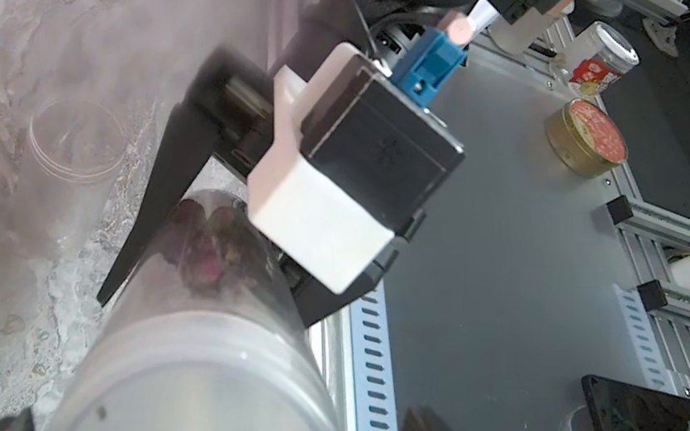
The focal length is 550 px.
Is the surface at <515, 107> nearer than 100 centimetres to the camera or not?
yes
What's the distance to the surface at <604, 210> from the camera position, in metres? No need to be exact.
It's 0.84 metres away.
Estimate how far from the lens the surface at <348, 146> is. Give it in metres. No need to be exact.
Roughly 0.13 metres from the viewpoint.
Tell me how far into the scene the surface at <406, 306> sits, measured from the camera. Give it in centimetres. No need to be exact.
Its depth is about 57 centimetres.
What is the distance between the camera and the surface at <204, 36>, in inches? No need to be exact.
Estimated at 23 inches.
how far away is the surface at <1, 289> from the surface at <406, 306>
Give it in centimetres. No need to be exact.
They're about 36 centimetres apart.
